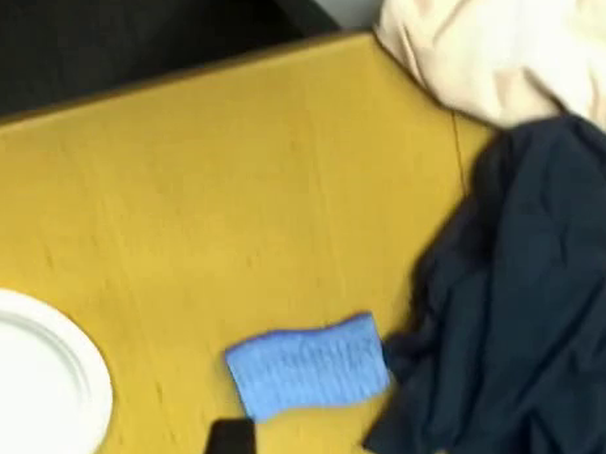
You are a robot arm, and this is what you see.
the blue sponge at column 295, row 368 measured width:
0.057m
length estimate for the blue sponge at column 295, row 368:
0.105m
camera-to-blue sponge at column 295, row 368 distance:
0.684m
